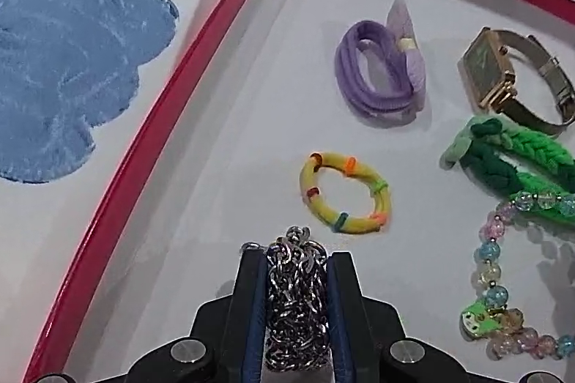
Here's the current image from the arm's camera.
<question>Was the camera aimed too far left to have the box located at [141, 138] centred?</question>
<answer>no</answer>
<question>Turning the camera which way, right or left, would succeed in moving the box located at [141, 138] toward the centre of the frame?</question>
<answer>left</answer>
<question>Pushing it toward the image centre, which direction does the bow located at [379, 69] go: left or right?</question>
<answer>left</answer>
